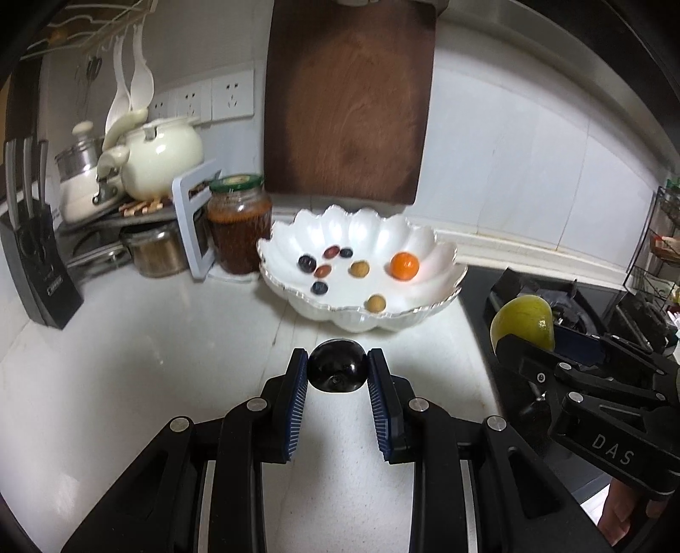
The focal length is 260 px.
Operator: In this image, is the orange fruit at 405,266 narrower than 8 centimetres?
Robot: Yes
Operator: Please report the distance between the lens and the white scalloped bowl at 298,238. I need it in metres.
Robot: The depth is 0.417 metres.
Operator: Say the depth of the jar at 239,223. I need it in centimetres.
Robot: The depth is 33.9 centimetres.
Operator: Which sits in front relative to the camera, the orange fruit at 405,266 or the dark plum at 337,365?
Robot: The dark plum is closer.
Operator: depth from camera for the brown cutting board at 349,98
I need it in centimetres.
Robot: Roughly 33.2 centimetres from the viewpoint.
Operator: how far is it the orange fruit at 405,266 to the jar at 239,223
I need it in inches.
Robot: Approximately 9.7 inches.
